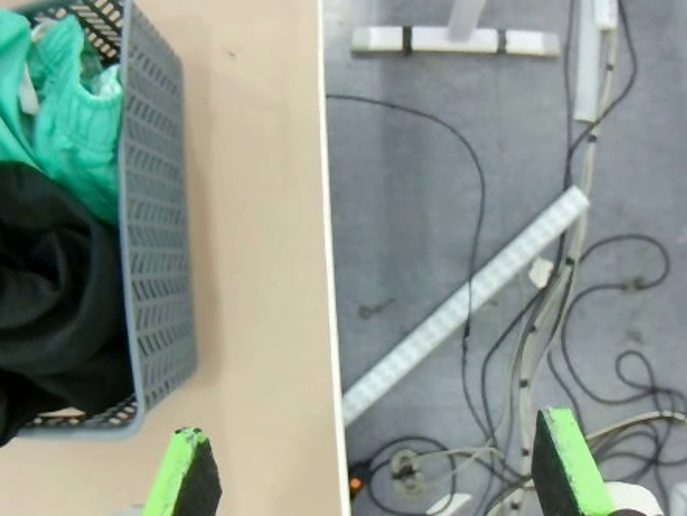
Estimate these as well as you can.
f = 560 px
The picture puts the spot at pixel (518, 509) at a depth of 1151 mm.
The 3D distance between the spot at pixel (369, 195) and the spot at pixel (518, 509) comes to 775 mm.
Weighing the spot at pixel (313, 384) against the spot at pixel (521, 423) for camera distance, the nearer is the spot at pixel (313, 384).
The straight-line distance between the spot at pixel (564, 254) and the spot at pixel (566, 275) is 46 mm.
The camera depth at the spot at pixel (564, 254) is 1115 mm.
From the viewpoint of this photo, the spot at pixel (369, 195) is 1134 mm away.
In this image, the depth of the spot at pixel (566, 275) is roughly 1112 mm.
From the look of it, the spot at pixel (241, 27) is 470 mm from the camera.
